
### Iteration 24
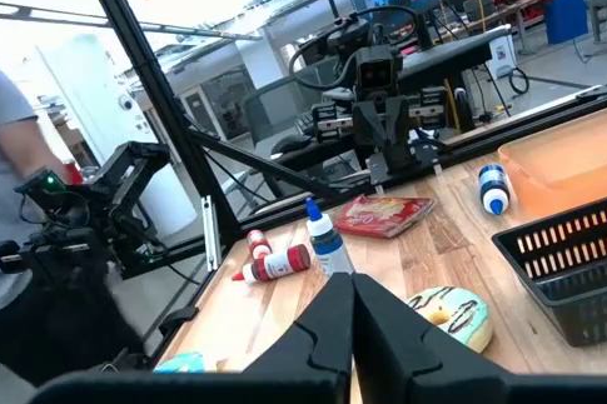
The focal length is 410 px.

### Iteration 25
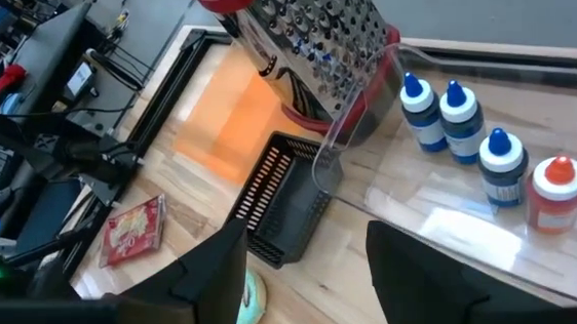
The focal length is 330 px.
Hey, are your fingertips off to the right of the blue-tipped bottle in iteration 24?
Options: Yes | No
No

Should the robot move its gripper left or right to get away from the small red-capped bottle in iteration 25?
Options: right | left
left

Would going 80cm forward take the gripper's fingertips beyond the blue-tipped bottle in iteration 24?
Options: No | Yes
Yes

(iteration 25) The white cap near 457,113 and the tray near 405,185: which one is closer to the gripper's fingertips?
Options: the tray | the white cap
the white cap

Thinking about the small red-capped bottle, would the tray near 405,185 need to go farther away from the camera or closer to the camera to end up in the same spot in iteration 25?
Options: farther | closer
closer

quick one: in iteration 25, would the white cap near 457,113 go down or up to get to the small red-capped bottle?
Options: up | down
down

